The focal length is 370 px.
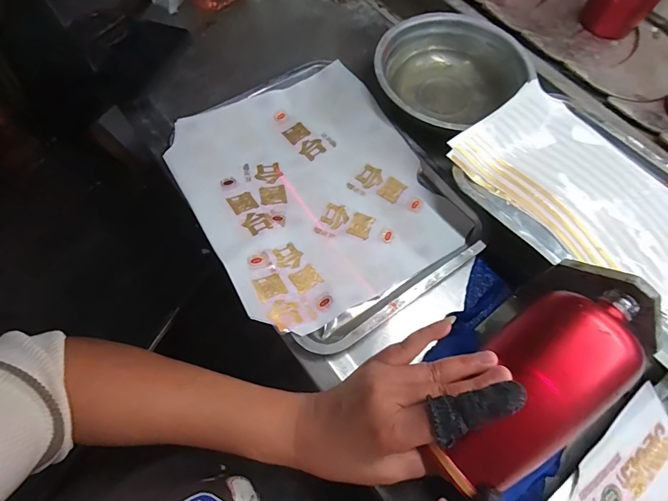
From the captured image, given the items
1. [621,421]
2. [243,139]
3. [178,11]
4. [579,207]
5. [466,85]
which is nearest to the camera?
[621,421]

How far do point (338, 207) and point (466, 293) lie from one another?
0.176 m

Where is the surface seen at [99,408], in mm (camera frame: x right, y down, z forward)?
(-171, 115, 267)

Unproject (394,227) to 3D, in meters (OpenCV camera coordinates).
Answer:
(0.071, -0.027, 0.430)

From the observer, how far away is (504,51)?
486 mm

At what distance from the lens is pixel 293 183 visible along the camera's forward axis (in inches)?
17.84

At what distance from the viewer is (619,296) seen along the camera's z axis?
286mm

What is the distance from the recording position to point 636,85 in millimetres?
499

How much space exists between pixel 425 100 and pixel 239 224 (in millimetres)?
314

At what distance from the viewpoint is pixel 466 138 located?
1.311 feet

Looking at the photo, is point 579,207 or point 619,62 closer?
point 579,207

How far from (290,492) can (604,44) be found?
70.7cm

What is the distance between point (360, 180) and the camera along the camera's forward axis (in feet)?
1.493

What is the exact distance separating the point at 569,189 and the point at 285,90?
1.223ft

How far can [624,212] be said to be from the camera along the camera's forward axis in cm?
39.2

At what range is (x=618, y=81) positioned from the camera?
50.0 centimetres

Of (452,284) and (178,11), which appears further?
(178,11)

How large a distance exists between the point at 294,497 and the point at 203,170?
0.353 metres

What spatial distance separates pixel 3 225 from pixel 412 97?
2.498 ft

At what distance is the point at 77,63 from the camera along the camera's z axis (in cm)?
61.9

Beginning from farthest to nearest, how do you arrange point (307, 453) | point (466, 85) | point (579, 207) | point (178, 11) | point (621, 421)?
1. point (178, 11)
2. point (466, 85)
3. point (579, 207)
4. point (621, 421)
5. point (307, 453)

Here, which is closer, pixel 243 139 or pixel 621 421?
pixel 621 421

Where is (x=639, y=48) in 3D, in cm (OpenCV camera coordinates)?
(44.1, -29.1, 52.9)
